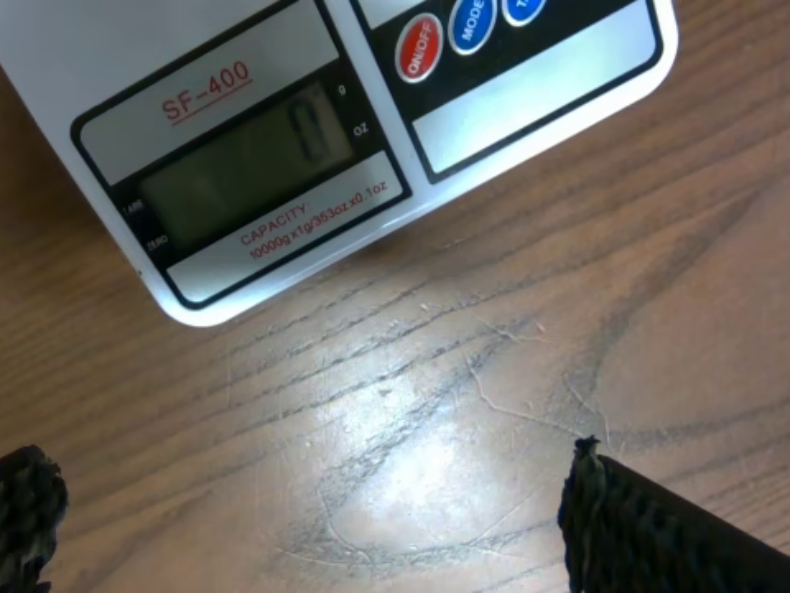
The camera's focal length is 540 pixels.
- Move the end effector until it points at the display — how far in each direction, sideways and vertical? In cm, please. Leave out the unit. Positive means left and down.
= 2.5, -3.7
- lateral delta fingertips to the scale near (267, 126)
In cm, please. Leave out the unit. Count left as positive.
= 1.1
- How far away along the pointing direction is the display from the gripper fingertips? In cm, please. Leave out the unit.
= 6.3
- Distance the end effector must still advance to draw level with the scale? In cm, please. Leave out the unit.
= 6.6
